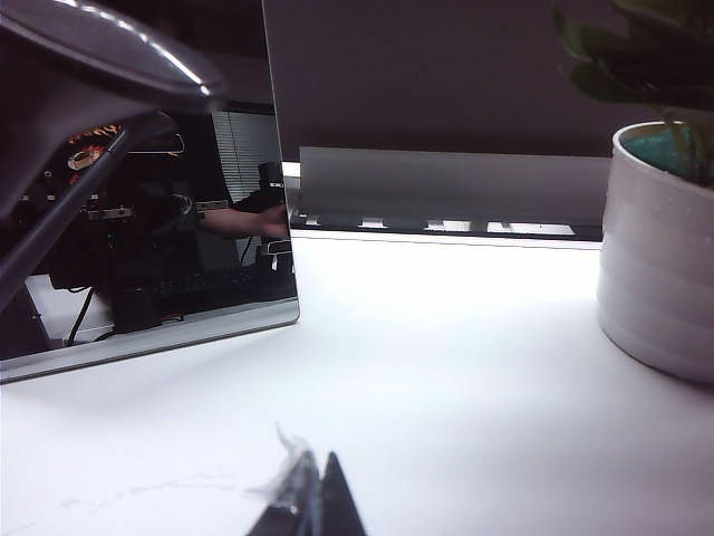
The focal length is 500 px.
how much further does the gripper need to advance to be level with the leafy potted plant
20.4 cm
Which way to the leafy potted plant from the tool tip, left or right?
Right
